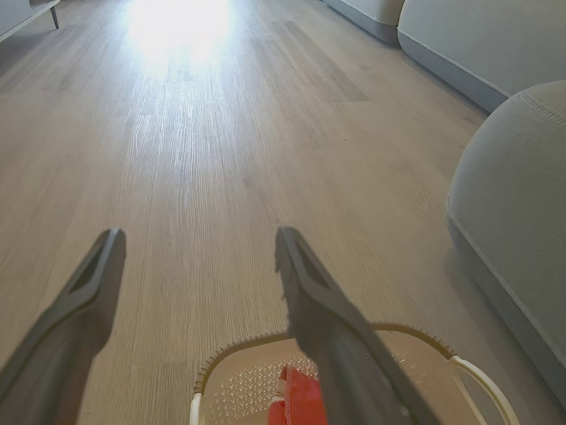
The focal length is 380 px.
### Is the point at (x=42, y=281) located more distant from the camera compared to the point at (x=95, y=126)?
No

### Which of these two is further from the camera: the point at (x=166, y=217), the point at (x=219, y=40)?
That would be the point at (x=219, y=40).

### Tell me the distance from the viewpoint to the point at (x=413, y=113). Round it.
The depth is 126 centimeters.

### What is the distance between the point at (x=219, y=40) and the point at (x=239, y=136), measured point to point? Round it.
Looks like 99 centimeters.

